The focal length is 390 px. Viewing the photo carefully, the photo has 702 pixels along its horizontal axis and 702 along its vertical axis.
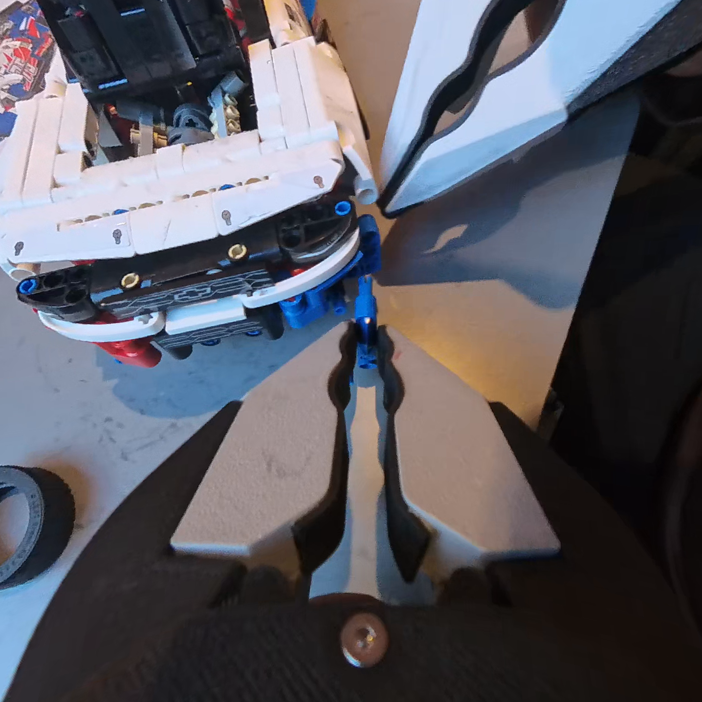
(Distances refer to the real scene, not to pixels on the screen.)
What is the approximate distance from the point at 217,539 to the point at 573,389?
0.28 m

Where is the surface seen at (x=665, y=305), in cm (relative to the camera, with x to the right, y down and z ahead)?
(21.5, -3.0, 25.8)

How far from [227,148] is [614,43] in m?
0.12

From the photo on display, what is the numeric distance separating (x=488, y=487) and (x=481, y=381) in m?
0.09

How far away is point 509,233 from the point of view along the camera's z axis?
0.18m

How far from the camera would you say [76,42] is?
0.13m

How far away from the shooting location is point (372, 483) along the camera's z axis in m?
0.15

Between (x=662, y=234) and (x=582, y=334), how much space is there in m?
0.09

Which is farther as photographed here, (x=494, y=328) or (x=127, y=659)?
(x=494, y=328)

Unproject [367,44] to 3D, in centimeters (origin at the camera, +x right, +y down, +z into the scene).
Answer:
(1.1, -18.1, 24.1)

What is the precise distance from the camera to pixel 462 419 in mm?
88

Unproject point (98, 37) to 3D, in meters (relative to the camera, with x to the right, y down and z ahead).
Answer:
(-0.080, -0.100, 0.135)

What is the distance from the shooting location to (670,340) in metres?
0.25

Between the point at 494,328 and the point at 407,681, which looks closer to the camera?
the point at 407,681

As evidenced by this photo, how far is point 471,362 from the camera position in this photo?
163 millimetres

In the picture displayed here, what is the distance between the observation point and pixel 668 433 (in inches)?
9.33

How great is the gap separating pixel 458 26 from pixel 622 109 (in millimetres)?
139

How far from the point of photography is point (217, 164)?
0.409 feet

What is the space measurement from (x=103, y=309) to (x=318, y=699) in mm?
118

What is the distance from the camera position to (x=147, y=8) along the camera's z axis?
0.426 ft
